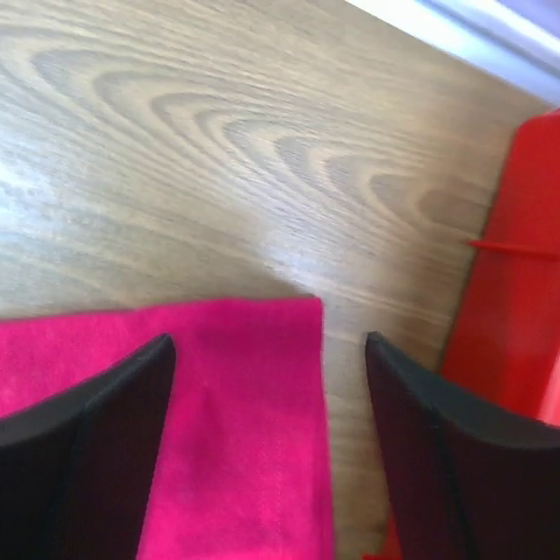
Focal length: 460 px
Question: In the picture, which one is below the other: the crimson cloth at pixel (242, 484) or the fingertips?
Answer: The crimson cloth at pixel (242, 484).

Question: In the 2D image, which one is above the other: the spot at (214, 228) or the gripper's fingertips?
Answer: The spot at (214, 228).

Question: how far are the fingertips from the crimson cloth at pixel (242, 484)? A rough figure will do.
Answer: ~8 cm.

